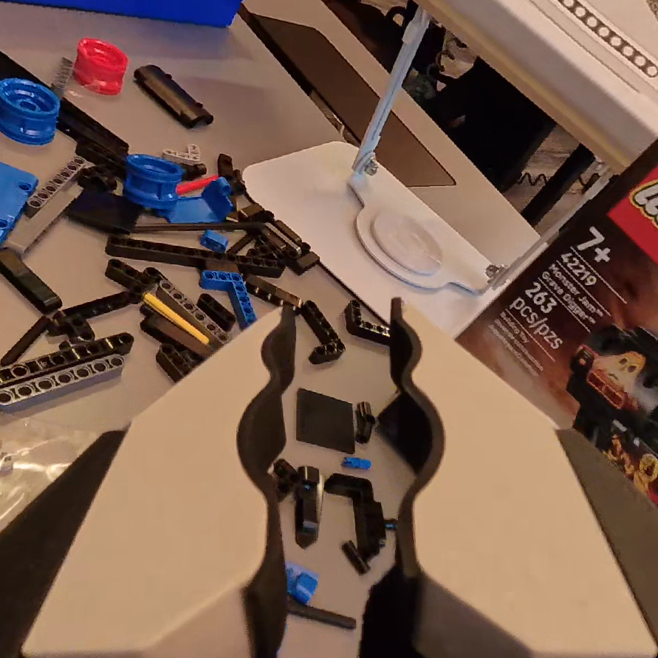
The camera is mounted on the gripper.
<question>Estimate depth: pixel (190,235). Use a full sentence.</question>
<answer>Relative to the camera, pixel (190,235) sits at a depth of 35.9 cm.</answer>
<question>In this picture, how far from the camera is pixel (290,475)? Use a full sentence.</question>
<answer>The z-distance from the camera to pixel (290,475) is 27.1 cm.</answer>
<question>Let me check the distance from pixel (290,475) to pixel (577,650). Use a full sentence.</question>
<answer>Pixel (290,475) and pixel (577,650) sit about 21.7 cm from each other.</answer>
